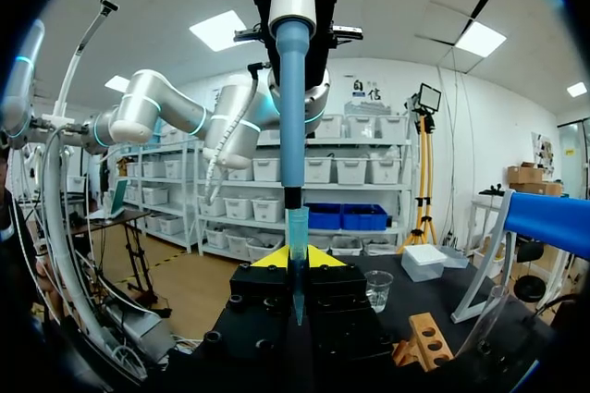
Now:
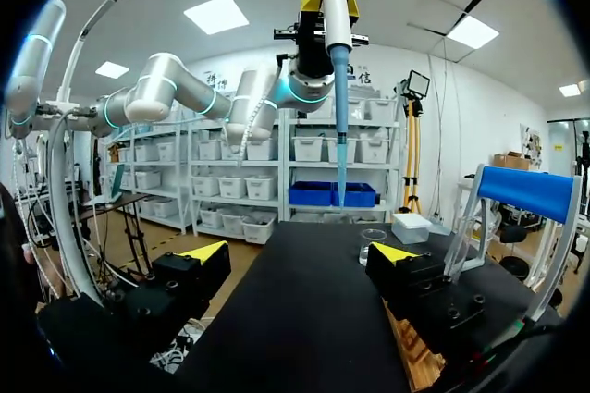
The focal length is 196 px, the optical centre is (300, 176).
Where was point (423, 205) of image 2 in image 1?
[436, 226]
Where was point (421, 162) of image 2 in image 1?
[434, 180]
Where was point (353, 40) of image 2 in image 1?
[339, 31]
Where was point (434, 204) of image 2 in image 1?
[448, 224]
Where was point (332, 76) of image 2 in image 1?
[322, 87]
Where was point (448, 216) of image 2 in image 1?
[463, 235]
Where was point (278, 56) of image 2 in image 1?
[251, 67]
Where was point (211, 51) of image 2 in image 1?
[219, 68]
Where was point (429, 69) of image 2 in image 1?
[439, 82]
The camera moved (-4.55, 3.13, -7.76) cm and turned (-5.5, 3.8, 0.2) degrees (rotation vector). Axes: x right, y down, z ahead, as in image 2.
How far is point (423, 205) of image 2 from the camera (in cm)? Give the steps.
Match in image 1: (436, 226)
Lens distortion: too large to triangulate
Depth by eye ~ 227.6 cm
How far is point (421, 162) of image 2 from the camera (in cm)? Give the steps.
Match in image 1: (434, 180)
Lens distortion: too large to triangulate
Depth by eye ~ 222.5 cm
